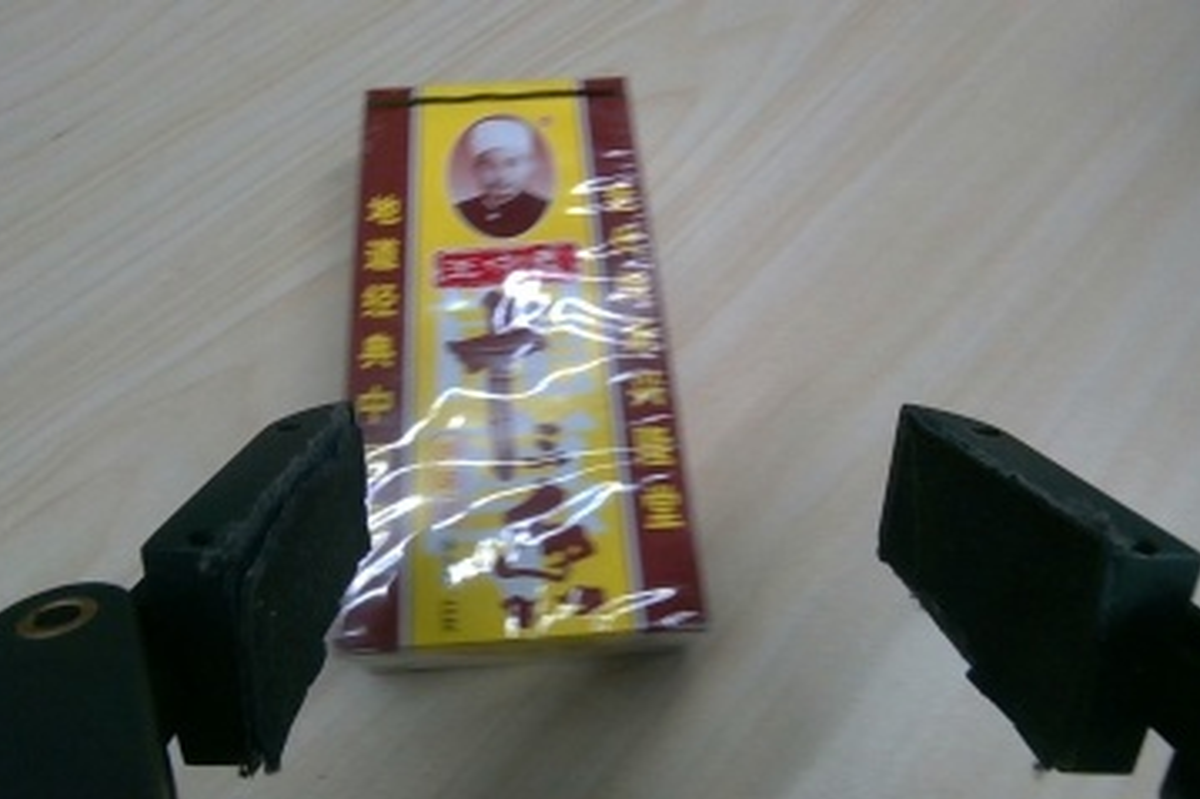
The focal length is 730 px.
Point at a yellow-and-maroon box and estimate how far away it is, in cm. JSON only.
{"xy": [533, 556], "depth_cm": 11.8}
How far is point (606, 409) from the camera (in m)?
0.129
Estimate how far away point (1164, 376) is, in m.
0.159
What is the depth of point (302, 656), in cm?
7.7
